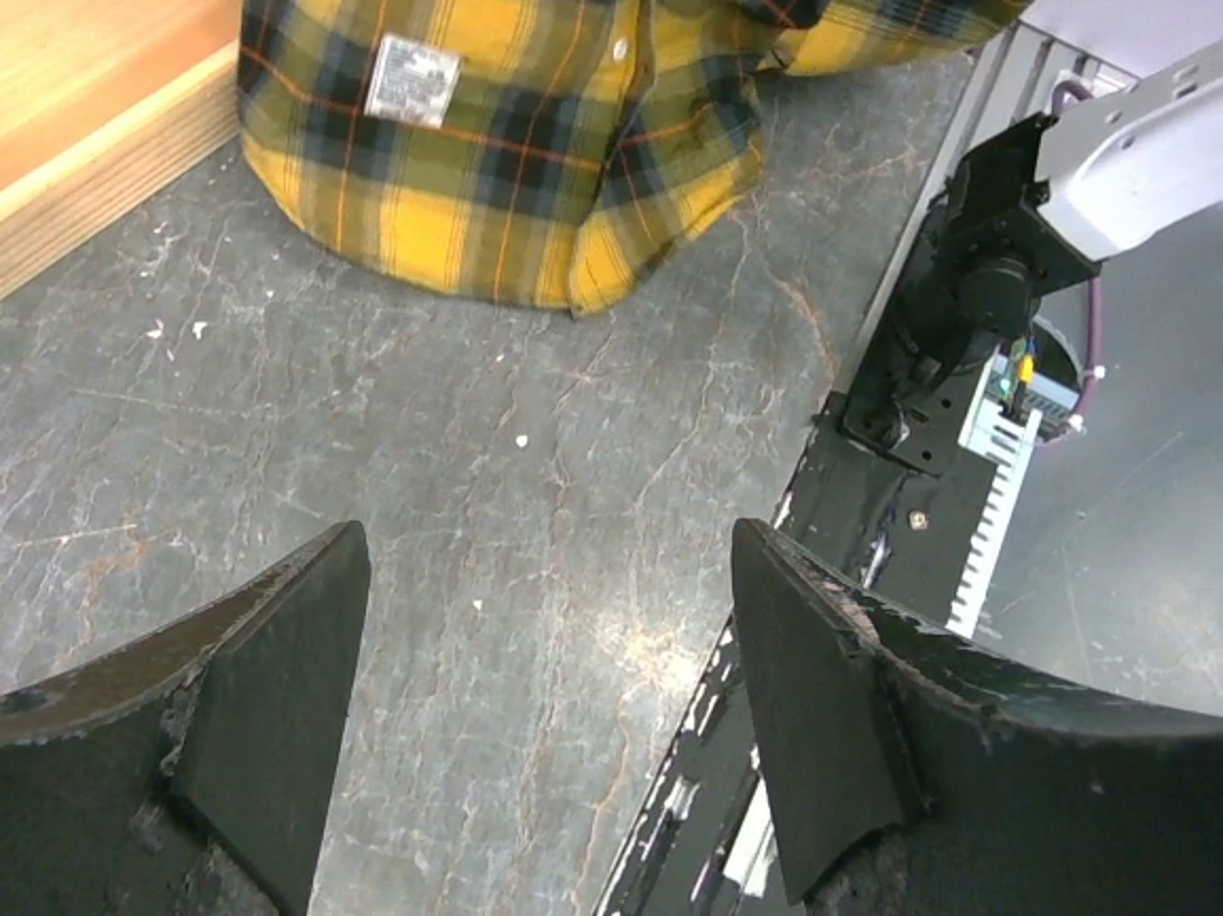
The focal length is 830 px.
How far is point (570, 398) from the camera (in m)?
0.496
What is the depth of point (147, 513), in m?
0.444
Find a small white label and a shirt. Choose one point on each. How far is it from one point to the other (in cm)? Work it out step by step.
Small white label: at (411, 87), depth ≈ 44.7 cm
Shirt: at (500, 113), depth ≈ 46.2 cm
Gap across the image ≈ 4.8 cm
Depth gap = 46.2 - 44.7 = 1.5 cm
Straight-line distance = sqrt(gap across the image^2 + depth gap^2) = sqrt(4.8^2 + 1.5^2) = 5.0 cm
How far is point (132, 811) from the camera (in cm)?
6.5
